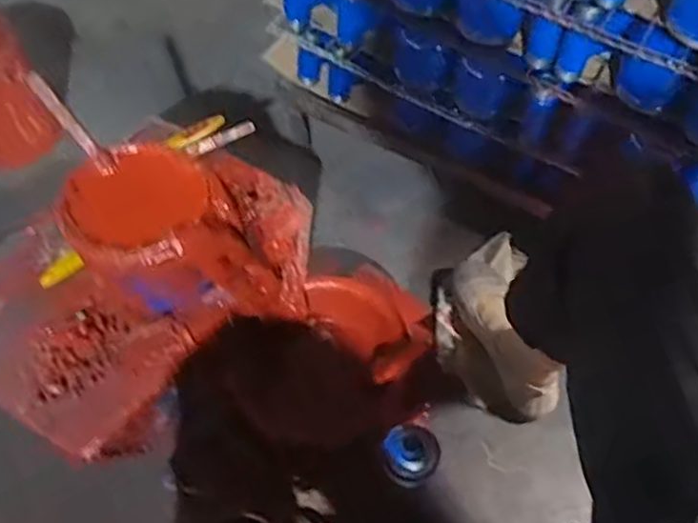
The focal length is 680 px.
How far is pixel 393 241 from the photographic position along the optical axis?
1097mm

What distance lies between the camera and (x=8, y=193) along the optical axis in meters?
1.224

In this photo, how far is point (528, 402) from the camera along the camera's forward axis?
0.826 m

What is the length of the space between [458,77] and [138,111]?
68.7cm

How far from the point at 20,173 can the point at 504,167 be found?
0.796 meters

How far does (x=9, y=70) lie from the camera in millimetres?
1155

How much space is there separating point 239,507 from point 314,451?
10.8cm

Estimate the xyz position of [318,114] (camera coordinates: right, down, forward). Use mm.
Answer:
(-42, -226, 1089)

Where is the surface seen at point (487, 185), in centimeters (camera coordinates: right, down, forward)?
(19.4, -10.5, 93.2)

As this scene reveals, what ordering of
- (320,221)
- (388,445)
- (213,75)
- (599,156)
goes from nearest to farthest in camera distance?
(388,445)
(599,156)
(320,221)
(213,75)

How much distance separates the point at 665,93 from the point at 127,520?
83.3cm

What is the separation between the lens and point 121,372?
768 mm

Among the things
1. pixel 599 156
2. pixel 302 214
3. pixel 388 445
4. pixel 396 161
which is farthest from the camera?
pixel 396 161

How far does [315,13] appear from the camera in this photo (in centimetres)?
96.9

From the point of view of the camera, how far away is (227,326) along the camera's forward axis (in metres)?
0.856

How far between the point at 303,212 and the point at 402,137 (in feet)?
0.735

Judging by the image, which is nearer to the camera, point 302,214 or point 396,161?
point 302,214

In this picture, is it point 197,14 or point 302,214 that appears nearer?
point 302,214

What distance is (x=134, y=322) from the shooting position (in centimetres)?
80.4

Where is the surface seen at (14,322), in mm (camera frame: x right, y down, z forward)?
(-366, 70, 820)

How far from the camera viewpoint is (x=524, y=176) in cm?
89.9

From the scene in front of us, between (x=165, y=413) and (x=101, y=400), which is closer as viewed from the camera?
(x=101, y=400)

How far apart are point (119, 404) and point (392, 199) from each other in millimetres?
515
